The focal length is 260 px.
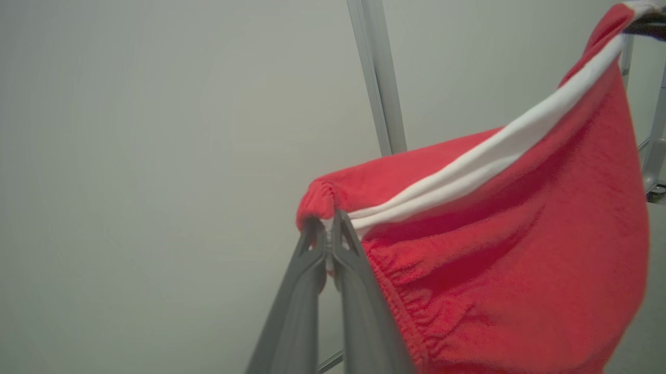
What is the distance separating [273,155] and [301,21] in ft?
0.686

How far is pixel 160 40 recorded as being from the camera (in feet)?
1.013

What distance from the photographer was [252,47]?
36.0 centimetres

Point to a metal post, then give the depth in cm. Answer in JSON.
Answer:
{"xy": [382, 78], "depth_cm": 47.4}

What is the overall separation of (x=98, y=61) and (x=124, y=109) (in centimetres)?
5.9

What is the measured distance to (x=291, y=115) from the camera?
0.412 metres

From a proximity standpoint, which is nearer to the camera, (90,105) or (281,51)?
(90,105)

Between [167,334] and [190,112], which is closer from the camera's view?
[190,112]

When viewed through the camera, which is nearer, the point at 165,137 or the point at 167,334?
the point at 165,137

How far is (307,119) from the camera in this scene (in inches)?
16.75

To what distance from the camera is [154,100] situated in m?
0.325

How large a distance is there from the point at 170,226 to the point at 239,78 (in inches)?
9.39

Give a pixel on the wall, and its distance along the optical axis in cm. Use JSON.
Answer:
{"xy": [155, 130], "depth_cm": 33.4}

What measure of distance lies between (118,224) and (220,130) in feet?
0.622

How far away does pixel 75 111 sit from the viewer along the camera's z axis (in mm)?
293

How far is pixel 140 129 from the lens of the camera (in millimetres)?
326

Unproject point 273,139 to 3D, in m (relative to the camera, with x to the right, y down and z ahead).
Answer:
(-0.093, -0.095, 0.408)

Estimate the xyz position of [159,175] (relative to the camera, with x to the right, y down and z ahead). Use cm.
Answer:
(-23.8, -3.3, 35.0)

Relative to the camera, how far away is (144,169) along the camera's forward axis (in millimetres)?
340
